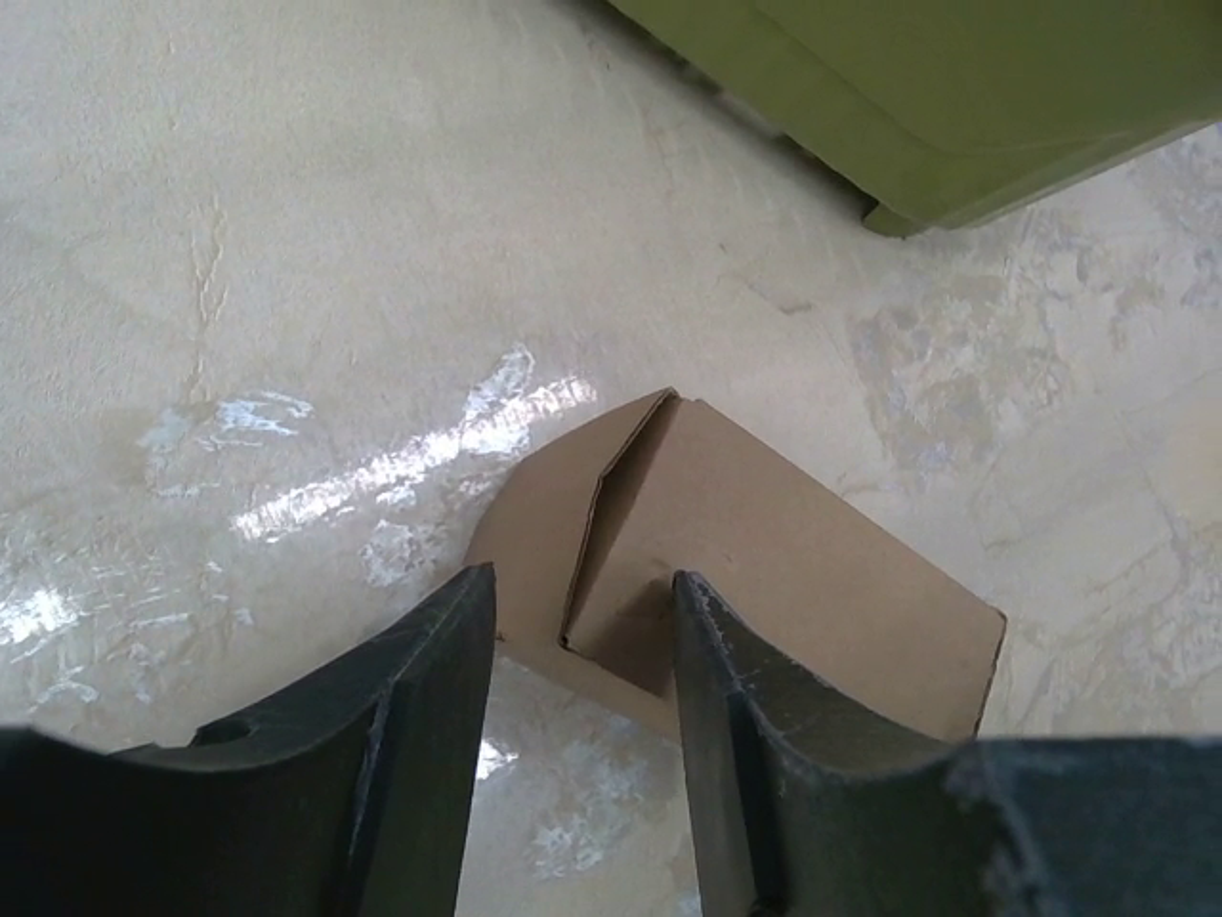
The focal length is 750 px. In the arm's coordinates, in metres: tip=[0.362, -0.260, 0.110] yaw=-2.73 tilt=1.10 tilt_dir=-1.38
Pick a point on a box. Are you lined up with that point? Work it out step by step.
Box: pixel (659, 488)
Spot straight below the gripper: (582, 587)
Error right in the image ~ 0.016 m
Error up in the image ~ 0.021 m
Image right, in the arm's axes = (cos(yaw), sin(yaw)) = (cos(-2.73), sin(-2.73)) = (-0.916, -0.400)
Image up, in the arm's axes = (-sin(yaw), cos(yaw)) = (0.400, -0.916)
Move = error right * image right + error up * image up = 0.016 * (-0.916, -0.400) + 0.021 * (0.400, -0.916) = (-0.006, -0.026) m
New position = tip + move = (0.362, -0.260) + (-0.006, -0.026) = (0.356, -0.286) m
Length of the move = sqrt((-0.006)**2 + (-0.026)**2) = 0.027 m
Lined up (within 0.02 m)? 0.027 >= 0.02, so no
